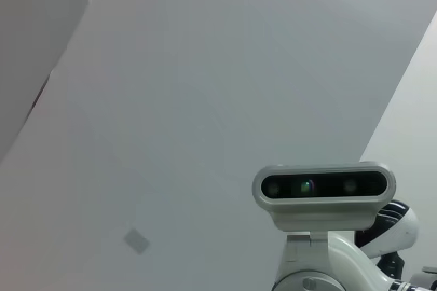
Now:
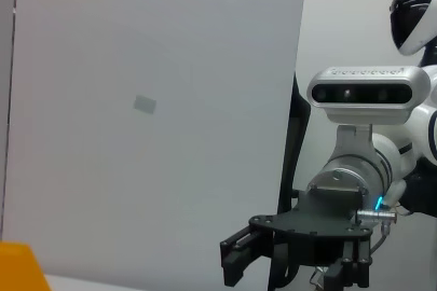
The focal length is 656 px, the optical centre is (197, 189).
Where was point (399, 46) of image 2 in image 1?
[358, 247]
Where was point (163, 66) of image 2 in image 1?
[171, 210]
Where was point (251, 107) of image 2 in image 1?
[246, 288]
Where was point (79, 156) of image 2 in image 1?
[41, 269]
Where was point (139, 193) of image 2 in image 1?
out of view
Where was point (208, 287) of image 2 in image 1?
out of view
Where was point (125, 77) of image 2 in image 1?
[127, 205]
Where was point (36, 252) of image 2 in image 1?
out of view
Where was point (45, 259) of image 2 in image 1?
out of view
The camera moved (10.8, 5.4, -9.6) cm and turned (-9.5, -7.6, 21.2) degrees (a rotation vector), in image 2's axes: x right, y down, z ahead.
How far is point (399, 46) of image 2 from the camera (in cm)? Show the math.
Match in image 1: (358, 247)
Lens distortion: small
Corrected for the turn = (358, 247) rotated by (9.5, 7.6, -21.2) degrees = (444, 59)
Parallax in x = 444 - 399 = 45 px
Pixels from centre = 444 - 197 = 247 px
Depth = (focal length * move right - pixels from centre * move ahead) / parallax = (656 * 10.8 - 247 * (-9.6)) / 45 = (7084.8 - (-2371.2)) / 45 = 9456 / 45 = 210.1 cm
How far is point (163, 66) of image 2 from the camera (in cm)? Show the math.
Match in image 1: (171, 210)
Lens distortion: small
Corrected for the turn = (171, 210) rotated by (9.5, 7.6, -21.2) degrees = (246, 95)
Parallax in x = 246 - 163 = 83 px
Pixels from centre = 246 - 197 = 49 px
Depth = (focal length * move right - pixels from centre * move ahead) / parallax = (656 * 10.8 - 49 * (-9.6)) / 83 = (7084.8 - (-470.4)) / 83 = 7555.2 / 83 = 91.0 cm
